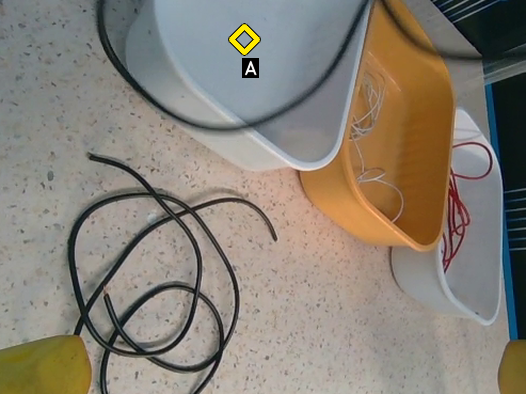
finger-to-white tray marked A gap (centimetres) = 31
